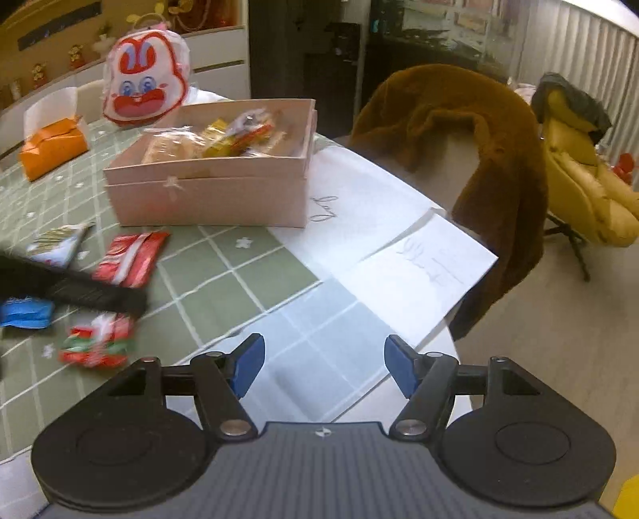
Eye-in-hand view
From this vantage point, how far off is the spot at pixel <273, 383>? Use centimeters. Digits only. 16.8
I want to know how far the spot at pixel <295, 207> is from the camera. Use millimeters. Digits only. 251
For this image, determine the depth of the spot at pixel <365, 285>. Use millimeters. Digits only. 225
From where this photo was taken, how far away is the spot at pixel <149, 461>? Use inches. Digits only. 1.6
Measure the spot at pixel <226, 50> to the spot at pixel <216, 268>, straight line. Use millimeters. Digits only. 1463
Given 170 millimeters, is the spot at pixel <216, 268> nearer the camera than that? No
